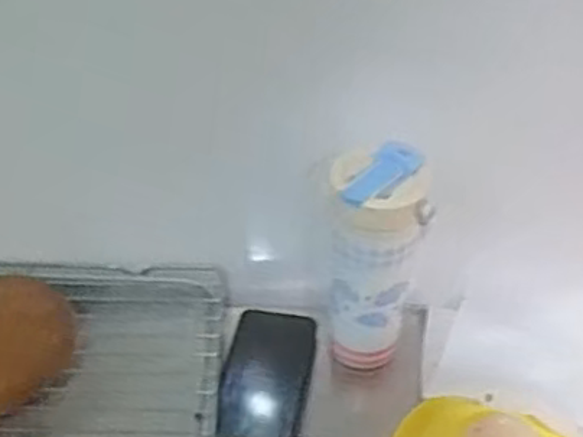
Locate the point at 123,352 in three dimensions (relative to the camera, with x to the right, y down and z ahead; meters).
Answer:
(-0.158, 0.129, 0.799)

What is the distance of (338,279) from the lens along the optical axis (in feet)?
2.447

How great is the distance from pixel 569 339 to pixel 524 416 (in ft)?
0.354

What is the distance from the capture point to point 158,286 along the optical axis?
0.815 metres

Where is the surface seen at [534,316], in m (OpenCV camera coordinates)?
(0.241, 0.097, 0.799)

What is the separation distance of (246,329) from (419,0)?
0.562 meters

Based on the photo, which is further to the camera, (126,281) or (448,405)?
(126,281)

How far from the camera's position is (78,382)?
2.577 feet

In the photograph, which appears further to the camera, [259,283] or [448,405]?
[259,283]

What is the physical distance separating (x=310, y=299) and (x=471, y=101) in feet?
1.431

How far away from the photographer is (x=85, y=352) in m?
0.793

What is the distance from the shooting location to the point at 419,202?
2.158ft

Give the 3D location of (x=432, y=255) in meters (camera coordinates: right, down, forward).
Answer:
(0.149, 0.040, 0.868)

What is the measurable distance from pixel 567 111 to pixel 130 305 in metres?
0.533

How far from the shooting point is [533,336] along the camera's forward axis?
78.6cm

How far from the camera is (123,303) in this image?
80.7 centimetres

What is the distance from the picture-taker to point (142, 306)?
809mm

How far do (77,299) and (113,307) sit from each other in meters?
0.033

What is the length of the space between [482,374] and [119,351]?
34.6 cm

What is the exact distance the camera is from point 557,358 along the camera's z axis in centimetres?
76.8
